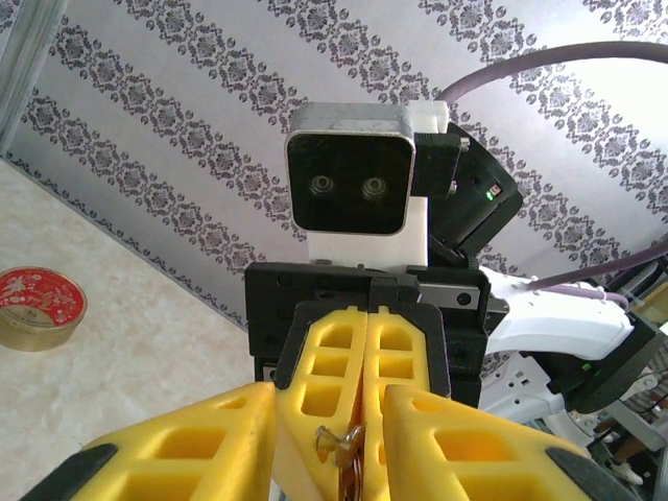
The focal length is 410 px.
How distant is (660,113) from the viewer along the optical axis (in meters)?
0.601

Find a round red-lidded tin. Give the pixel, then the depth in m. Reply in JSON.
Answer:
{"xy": [41, 306], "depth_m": 0.460}

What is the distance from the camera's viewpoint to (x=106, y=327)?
54.5 cm

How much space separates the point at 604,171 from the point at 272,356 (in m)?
0.672

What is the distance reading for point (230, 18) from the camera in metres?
0.623

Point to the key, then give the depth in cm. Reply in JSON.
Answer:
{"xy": [341, 442], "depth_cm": 10.5}

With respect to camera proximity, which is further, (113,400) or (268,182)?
(268,182)

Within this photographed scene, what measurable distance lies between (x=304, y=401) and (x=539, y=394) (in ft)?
1.284

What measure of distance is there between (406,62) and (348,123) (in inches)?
21.74

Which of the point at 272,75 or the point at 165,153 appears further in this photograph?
the point at 165,153

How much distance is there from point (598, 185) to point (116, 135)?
0.805m

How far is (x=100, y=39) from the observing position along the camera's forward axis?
0.656 metres

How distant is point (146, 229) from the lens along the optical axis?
2.494 ft

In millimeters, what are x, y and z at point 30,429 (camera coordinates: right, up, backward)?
(-290, -172, -397)

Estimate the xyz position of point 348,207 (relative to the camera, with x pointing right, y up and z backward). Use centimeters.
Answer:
(0.8, 1.7, -15.1)

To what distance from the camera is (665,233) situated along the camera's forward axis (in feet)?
2.165

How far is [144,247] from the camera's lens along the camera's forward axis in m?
0.774

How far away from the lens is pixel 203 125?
0.684 meters

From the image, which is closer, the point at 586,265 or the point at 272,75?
the point at 272,75
